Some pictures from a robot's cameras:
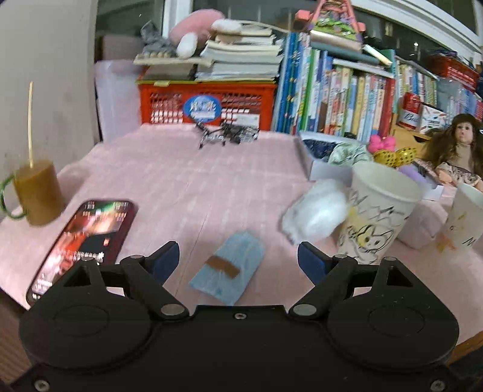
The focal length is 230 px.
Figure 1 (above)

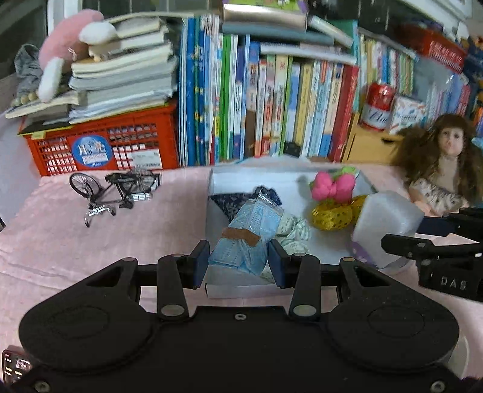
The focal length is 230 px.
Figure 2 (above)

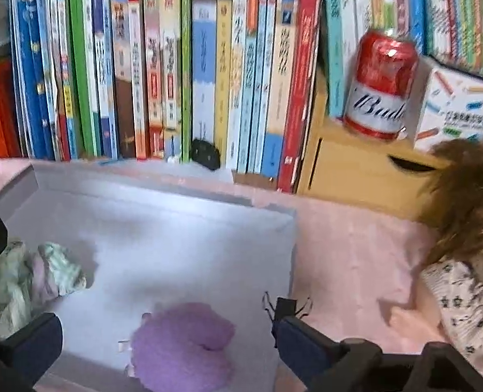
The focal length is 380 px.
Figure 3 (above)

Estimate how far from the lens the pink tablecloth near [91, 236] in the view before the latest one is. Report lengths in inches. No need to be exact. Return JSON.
{"value_in": 12}
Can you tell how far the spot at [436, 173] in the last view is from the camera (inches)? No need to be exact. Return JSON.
{"value_in": 16}
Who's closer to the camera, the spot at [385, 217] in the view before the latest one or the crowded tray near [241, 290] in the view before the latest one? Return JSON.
{"value": "spot at [385, 217] in the view before the latest one"}
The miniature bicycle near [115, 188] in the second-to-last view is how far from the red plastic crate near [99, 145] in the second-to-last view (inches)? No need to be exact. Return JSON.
{"value_in": 4}
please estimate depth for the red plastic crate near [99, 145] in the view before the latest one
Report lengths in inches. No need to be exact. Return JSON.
{"value_in": 15}
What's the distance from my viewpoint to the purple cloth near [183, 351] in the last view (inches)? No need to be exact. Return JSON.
{"value_in": 9}
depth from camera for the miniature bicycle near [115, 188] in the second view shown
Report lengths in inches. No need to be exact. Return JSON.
{"value_in": 15}
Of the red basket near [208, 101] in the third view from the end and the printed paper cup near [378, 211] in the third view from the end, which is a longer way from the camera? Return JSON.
{"value": "red basket"}
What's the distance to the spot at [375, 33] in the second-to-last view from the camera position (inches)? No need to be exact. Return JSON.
{"value_in": 14}
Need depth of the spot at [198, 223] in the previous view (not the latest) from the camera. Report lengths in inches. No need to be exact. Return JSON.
{"value_in": 13}
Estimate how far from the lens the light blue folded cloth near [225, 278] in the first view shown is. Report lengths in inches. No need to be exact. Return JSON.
{"value_in": 7}
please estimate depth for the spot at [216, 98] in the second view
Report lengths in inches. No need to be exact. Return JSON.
{"value_in": 15}
